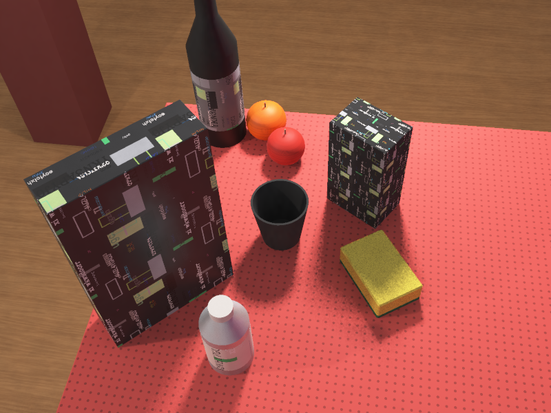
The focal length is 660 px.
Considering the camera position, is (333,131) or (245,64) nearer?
(333,131)

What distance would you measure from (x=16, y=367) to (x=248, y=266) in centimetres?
120.8

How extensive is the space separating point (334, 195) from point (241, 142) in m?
0.20

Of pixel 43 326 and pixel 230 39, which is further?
pixel 43 326

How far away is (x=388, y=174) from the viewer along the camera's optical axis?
35.50 inches

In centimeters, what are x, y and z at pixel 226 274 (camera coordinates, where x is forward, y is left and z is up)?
(93.4, 7.0, -9.7)

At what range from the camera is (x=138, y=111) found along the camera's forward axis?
97.45 inches

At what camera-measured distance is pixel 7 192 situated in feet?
7.42

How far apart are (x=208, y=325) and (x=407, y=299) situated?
28.1 cm

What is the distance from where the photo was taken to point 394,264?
0.91m

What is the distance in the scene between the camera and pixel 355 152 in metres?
0.89

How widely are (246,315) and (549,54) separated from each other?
221.5cm

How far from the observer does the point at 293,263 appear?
3.129 ft

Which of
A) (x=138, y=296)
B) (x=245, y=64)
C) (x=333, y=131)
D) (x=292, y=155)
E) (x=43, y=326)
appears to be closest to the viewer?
(x=138, y=296)

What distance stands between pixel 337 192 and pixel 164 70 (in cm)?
178.2

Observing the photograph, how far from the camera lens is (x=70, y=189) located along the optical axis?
66.2 cm

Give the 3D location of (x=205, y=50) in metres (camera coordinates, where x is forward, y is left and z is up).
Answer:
(0.942, 0.100, 0.223)

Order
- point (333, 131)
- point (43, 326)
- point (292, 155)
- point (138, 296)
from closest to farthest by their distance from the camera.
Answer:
point (138, 296), point (333, 131), point (292, 155), point (43, 326)

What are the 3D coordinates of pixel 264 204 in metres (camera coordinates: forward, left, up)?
(0.963, 0.017, 0.003)

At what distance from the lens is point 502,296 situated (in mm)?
908

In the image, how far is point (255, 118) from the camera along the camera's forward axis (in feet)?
3.48

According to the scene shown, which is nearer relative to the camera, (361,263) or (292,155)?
(361,263)

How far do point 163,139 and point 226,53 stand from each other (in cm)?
29.9
